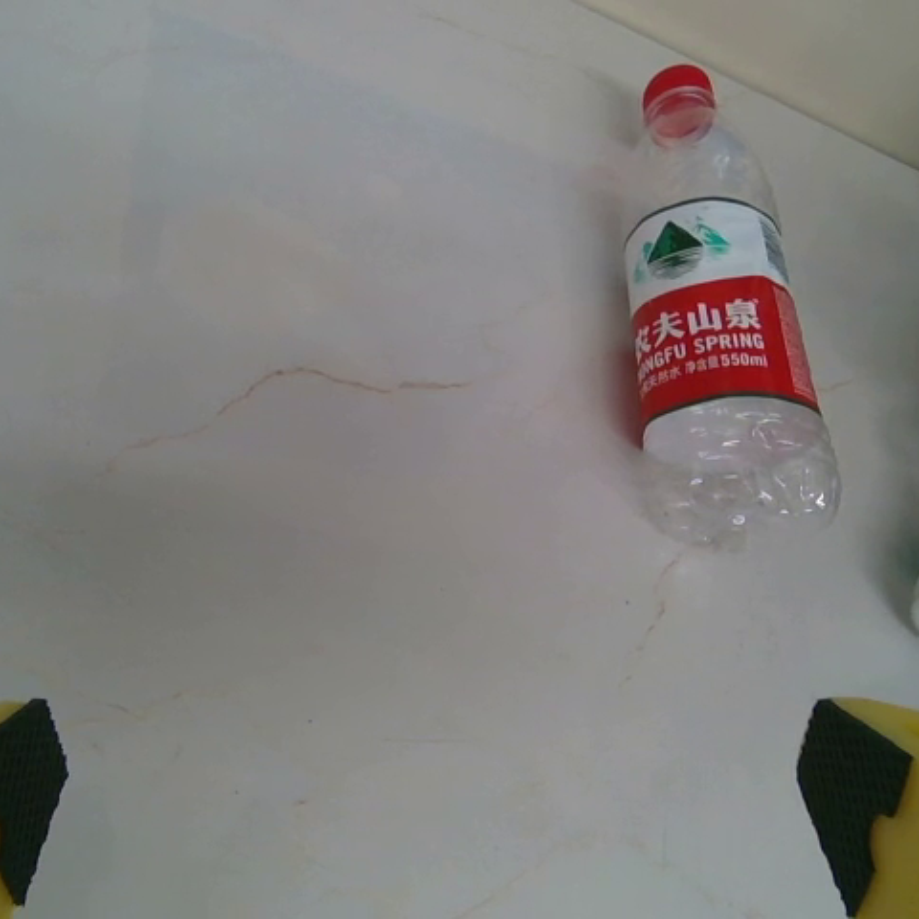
### If a gradient fades the image to black at its top edge, which of the barcode at (766, 228) or the bottle at (738, 445) would be dimmed more?
(A) the bottle (B) the barcode
B

### If the image were displayed upside down on a monitor, which of the barcode at (766, 228) or the bottle at (738, 445) would a viewer see further up the screen?
(A) the bottle (B) the barcode
A

